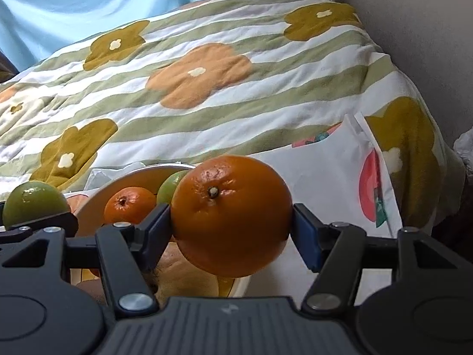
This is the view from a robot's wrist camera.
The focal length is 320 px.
[request] I'm about to grab the large orange near (230, 209). How wide is it? Roughly is fine.
[reply] Approximately 5cm.
[request] The smaller orange near (133, 203) — depth? Roughly is fine.
[reply] Approximately 28cm.
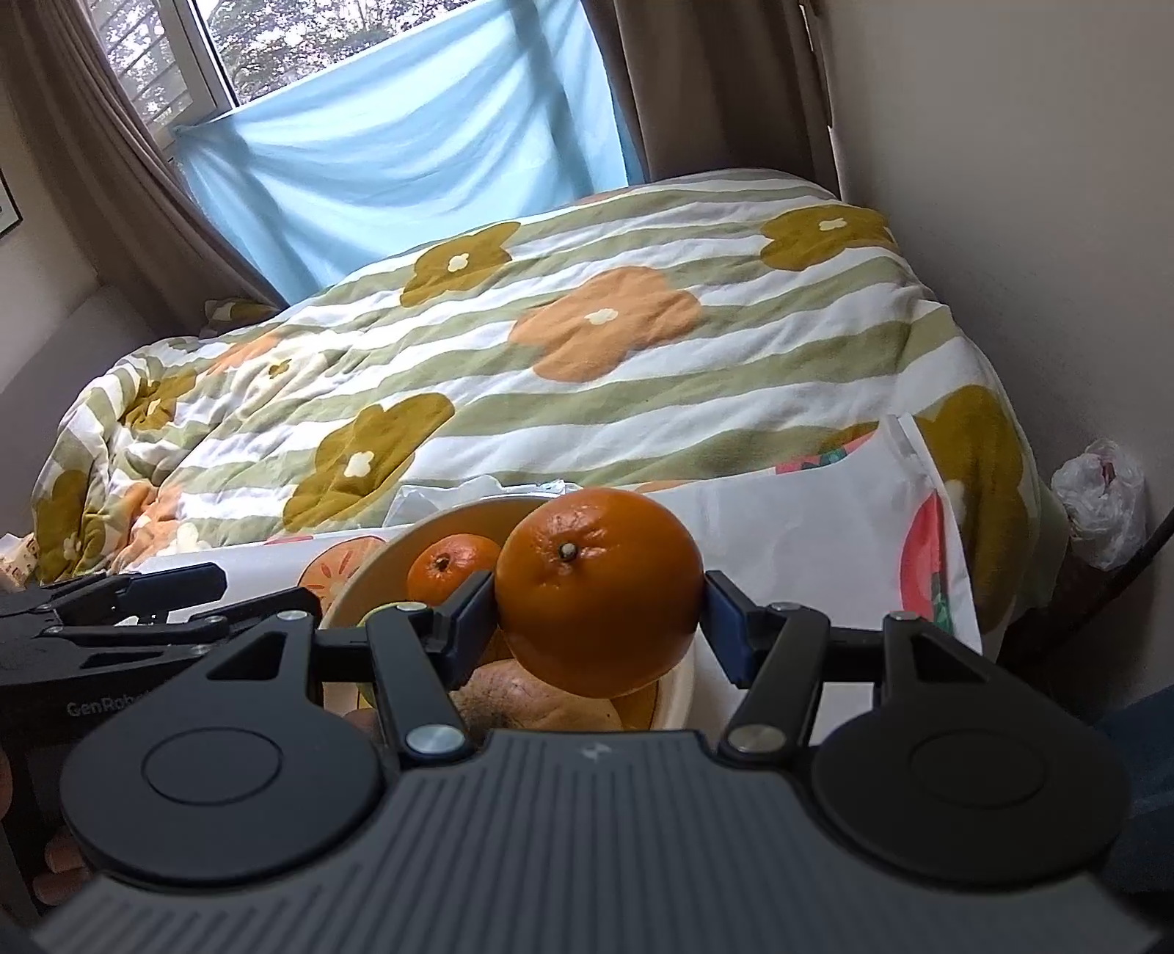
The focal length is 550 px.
[request] The smaller orange near (450, 561) — depth? Roughly is fine.
[reply] Approximately 25cm.
